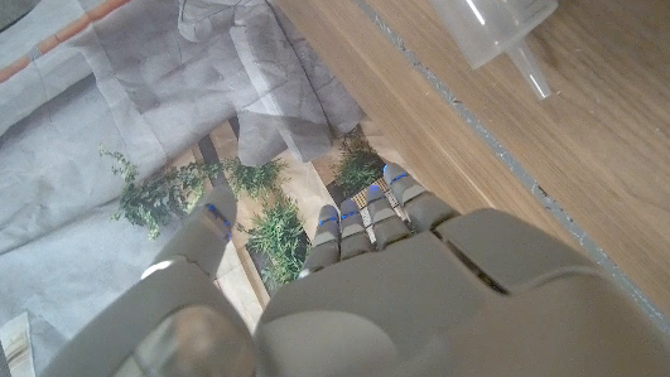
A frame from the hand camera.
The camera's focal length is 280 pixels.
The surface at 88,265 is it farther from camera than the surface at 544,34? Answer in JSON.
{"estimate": true}
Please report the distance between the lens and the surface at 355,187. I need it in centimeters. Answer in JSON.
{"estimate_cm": 53.9}
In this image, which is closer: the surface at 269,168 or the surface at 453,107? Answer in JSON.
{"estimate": "surface at 453,107"}
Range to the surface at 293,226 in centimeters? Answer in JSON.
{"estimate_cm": 53.7}
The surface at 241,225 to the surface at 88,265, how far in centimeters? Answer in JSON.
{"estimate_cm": 32.4}
